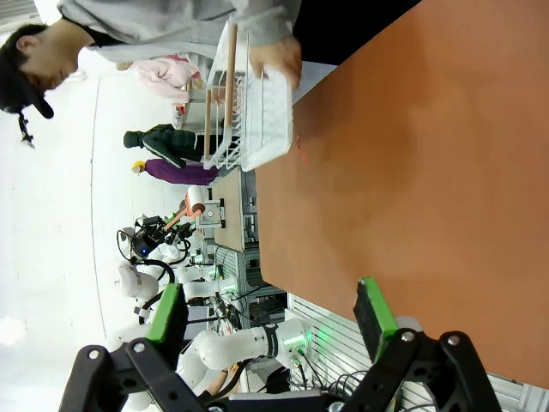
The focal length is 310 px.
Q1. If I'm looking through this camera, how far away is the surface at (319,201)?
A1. Approximately 32.3 inches.

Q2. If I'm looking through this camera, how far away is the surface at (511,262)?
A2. Approximately 12.6 inches.

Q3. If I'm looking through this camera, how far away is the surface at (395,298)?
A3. Approximately 21.6 inches.

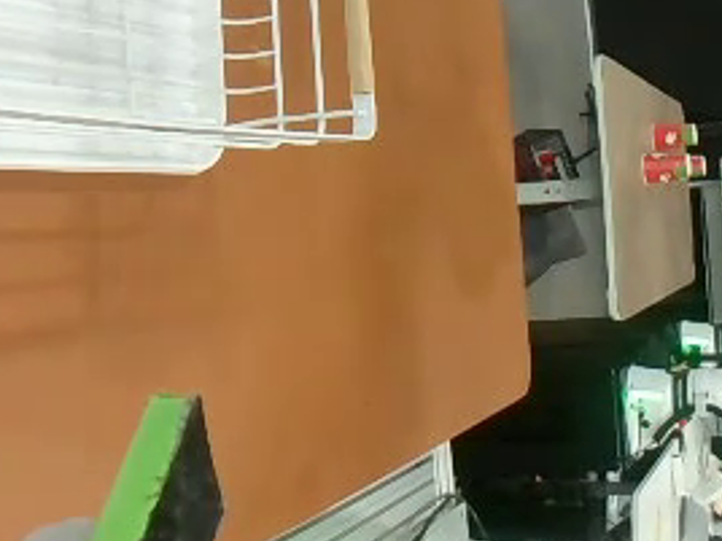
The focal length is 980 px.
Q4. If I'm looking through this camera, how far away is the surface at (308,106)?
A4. Approximately 32.1 inches.

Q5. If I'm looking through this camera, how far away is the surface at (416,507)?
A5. Approximately 46.1 inches.

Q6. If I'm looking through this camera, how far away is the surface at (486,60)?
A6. Approximately 48.0 inches.

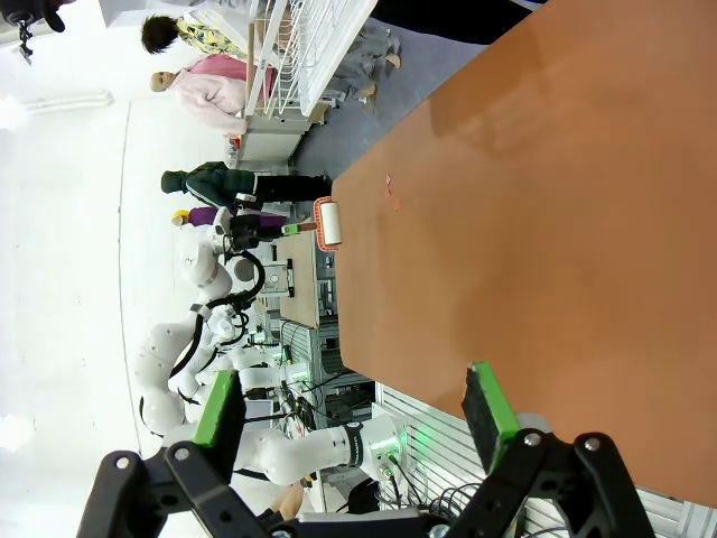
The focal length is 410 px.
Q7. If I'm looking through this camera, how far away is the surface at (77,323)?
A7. Approximately 116.8 inches.

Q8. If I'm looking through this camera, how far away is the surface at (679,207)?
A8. Approximately 11.8 inches.

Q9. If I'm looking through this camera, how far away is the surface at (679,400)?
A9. Approximately 11.8 inches.

